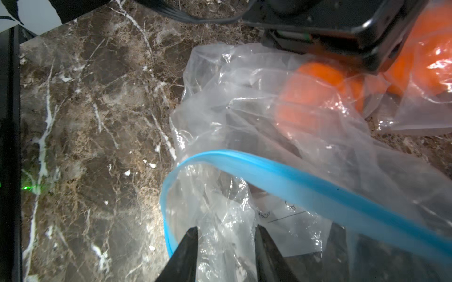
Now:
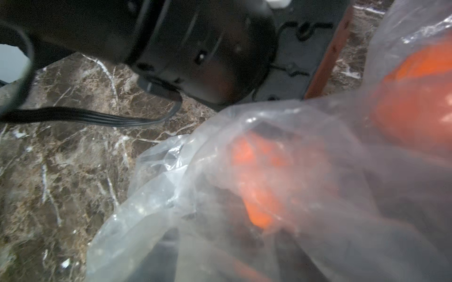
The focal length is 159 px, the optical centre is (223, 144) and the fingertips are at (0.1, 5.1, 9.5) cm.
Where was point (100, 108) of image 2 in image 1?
[136, 58]
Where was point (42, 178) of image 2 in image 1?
[95, 114]
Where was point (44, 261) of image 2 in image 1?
[110, 171]
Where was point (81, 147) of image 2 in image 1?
[124, 90]
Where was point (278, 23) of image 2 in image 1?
out of view
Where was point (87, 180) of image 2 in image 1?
[134, 116]
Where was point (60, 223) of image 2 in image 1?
[117, 146]
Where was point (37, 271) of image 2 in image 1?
[105, 178]
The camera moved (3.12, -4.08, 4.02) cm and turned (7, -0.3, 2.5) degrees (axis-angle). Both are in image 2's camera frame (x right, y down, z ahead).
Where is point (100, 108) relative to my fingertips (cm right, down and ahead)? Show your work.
Same point in image 1: (136, 58)
Lens distortion: small
Corrected for the turn = (136, 58) rotated by (-7, 0.3, -2.5) degrees = (139, 85)
Disparity in x = 139 - 100 = 39 px
Pixels from centre = 139 - 223 = -84 px
Depth = (focal length × move right - pixels from centre × move ahead) / disparity = (159 × 3.12 - (-84) × 4.02) / 39 = (496.08 - (-337.68)) / 39 = 833.76 / 39 = 21.4 cm
Right of the camera ≈ -16.8 cm
Down from the camera ≈ -4.6 cm
From the fingertips = (right, down, depth) - fingertips = (-16.8, -4.6, 21.4) - (0.1, 5.1, 9.5) = (-16.9, -9.7, 11.9) cm
Between the fingers? no
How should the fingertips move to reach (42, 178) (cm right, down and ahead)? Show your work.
Same point in image 1: (95, 114)
Lens distortion: small
Corrected for the turn = (95, 114) rotated by (-7, 0.3, -2.5) degrees = (97, 139)
Disparity in x = 97 - 42 = 55 px
Pixels from centre = 97 - 223 = -126 px
Depth = (focal length × move right - pixels from centre × move ahead) / disparity = (159 × 3.12 - (-126) × 4.02) / 55 = (496.08 - (-506.52)) / 55 = 1002.6 / 55 = 18.2 cm
Right of the camera ≈ -20.9 cm
Down from the camera ≈ 3.6 cm
From the fingertips = (right, down, depth) - fingertips = (-20.9, 3.6, 18.2) - (0.1, 5.1, 9.5) = (-21.0, -1.5, 8.7) cm
Between the fingers? no
